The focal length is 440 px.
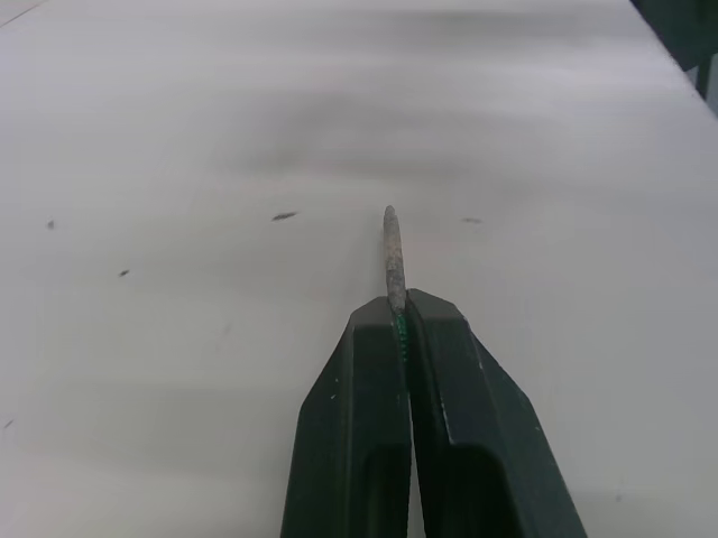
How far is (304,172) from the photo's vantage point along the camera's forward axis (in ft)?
0.529

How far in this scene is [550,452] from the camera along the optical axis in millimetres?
60

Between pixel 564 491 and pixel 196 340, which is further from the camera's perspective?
pixel 196 340

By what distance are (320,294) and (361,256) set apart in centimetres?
1.8

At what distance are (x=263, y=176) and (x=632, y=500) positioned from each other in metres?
0.140

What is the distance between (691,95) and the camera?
0.639 feet

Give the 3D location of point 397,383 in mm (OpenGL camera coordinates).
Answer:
(6, -17, -65)

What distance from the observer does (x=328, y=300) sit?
4.73 inches

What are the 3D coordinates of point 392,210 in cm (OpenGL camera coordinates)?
(1.1, 1.9, -14.4)

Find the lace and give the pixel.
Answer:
(392, 252)

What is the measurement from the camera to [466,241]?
0.437 ft

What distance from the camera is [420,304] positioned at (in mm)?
85

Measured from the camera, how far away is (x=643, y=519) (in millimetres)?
83

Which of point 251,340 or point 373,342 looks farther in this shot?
point 251,340

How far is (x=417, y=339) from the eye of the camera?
0.075 m

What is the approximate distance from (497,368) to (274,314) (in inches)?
2.61

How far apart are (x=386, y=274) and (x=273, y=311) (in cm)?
3.2
